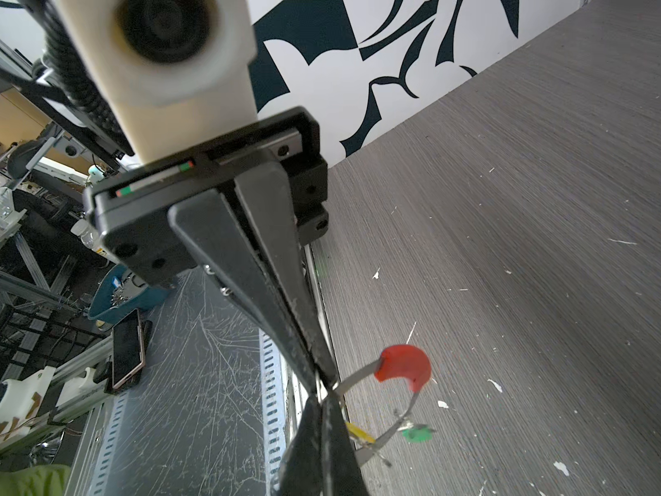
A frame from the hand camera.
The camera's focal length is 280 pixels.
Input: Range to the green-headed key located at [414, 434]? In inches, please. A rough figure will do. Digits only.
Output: 12
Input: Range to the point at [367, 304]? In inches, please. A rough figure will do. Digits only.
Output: 17
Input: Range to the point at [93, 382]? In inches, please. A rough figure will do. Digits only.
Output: 24
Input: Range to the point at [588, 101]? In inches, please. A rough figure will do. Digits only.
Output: 18
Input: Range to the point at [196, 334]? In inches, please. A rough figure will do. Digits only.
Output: 22
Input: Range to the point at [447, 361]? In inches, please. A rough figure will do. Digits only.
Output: 13
